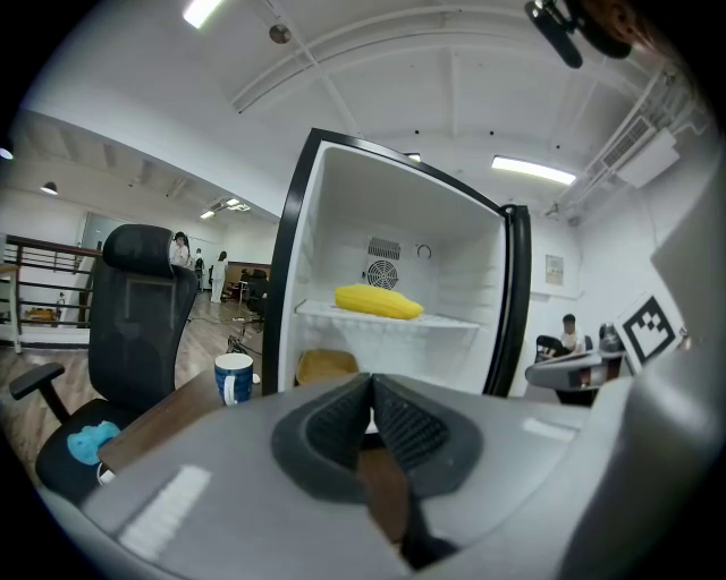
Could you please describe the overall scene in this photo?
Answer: A gripper with dark, textured jaws faces a small fridge with a yellow item on its shelf, in a bright indoor workspace with white walls. A mug stands on a wooden surface to the left, beside a black mesh office chair with a light blue item on its seat. A few people can be seen in the background.
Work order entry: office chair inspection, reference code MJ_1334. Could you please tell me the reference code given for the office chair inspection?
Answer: The reference code for the office chair inspection is MJ_1334.
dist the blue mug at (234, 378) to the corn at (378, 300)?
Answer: Approx. 30.1cm.
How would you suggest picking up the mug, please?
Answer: Grip it gently by the handle, keeping it level.
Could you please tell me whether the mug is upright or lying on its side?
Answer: Upright
